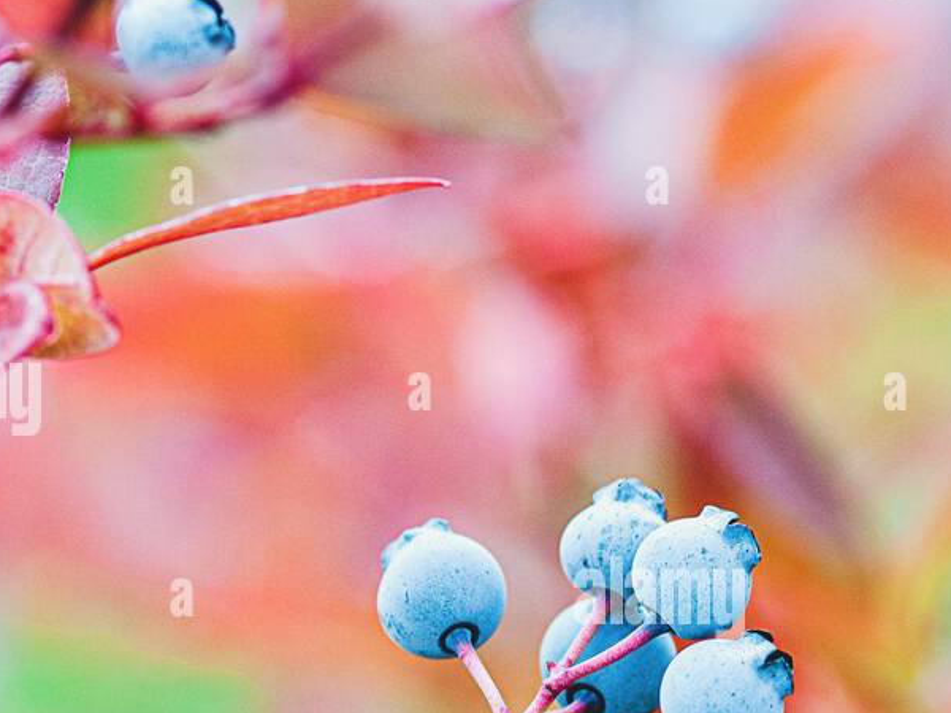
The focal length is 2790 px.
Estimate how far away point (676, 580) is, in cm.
22.5
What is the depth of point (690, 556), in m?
0.225
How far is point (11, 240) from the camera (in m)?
0.222
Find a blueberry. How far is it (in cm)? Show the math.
Position in the image: (439, 590)
Edges: (412, 526), (452, 655)
Apparent size = √((452 - 412)² + (655 - 526)²) = 135 px
Physical size ≈ 1.1 cm
Depth = focal length · physical size / apparent size = 2790 · 1.1 / 135 = 22.7 cm
